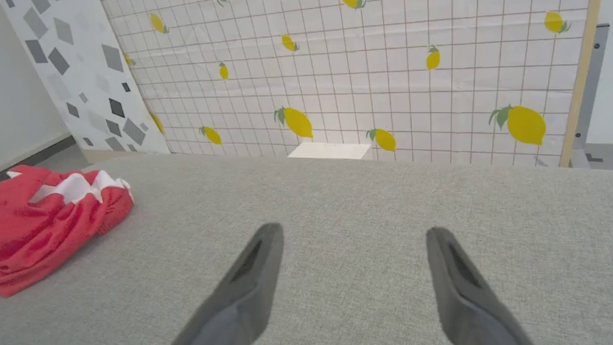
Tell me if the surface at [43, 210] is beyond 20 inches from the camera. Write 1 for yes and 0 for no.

0

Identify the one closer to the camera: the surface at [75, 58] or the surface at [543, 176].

surface at [543, 176]

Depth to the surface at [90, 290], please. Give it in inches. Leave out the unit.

12.6

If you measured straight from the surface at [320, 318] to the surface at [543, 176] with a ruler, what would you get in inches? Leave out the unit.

10.2

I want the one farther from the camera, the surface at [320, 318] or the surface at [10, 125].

surface at [10, 125]

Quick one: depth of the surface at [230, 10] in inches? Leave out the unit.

38.2

